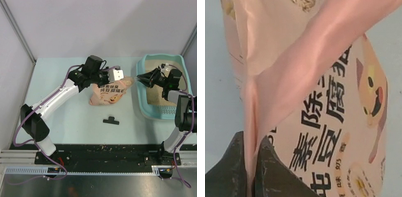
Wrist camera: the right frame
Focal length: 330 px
Estimate how far from the lens the bag located at [319, 132] is.
1. 14.2 centimeters 2. 20.2 centimeters
Answer: 2. 20.2 centimeters
What's the range from the camera to pixel [223, 139]?
1. 43.9 centimeters 2. 21.7 centimeters
Answer: 1. 43.9 centimeters
Is the distance from the camera to pixel [210, 62] smaller than the distance from the camera to pixel [221, 174]?
1. Yes 2. No
Answer: 2. No
Tell me the distance from the viewpoint to pixel [258, 3].
1. 14.3 centimeters 2. 20.1 centimeters
Answer: 1. 14.3 centimeters
